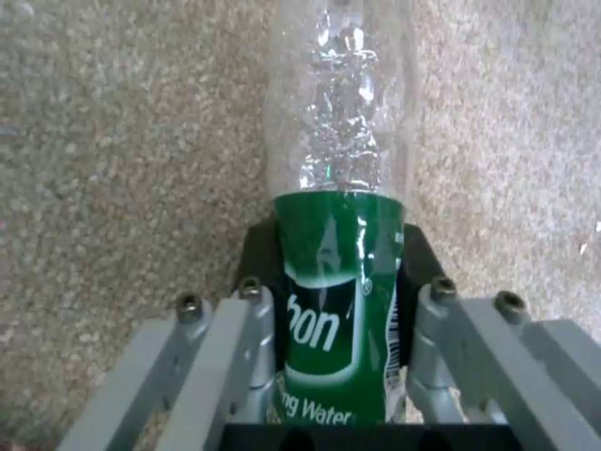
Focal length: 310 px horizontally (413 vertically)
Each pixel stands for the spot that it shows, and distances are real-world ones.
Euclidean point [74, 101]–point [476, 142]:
19.7 cm
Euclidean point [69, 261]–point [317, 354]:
8.3 cm
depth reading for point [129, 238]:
10.7 cm
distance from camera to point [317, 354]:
8.9 cm
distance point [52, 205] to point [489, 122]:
21.7 cm
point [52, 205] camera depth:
9.7 cm
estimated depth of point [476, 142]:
18.1 cm
